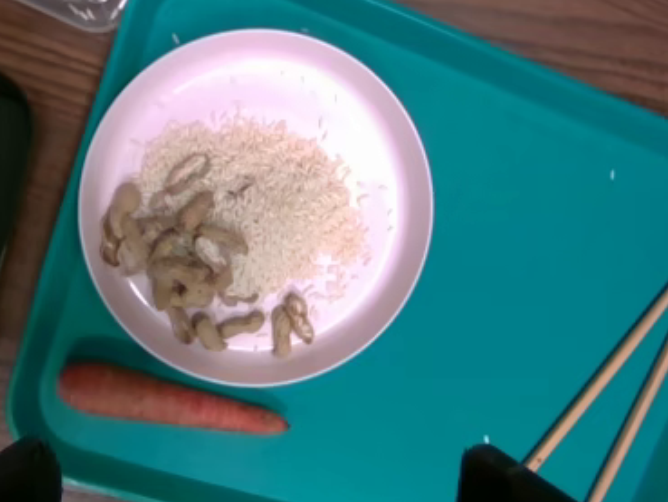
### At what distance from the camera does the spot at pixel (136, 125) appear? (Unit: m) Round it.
~0.29 meters

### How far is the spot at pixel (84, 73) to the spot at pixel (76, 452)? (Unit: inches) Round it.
~8 inches

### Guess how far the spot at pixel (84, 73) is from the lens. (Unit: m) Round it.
~0.29 meters

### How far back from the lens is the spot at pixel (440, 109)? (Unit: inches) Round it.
~13 inches

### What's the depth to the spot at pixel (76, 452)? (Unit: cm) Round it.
~32 centimeters

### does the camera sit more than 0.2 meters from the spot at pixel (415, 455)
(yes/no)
yes

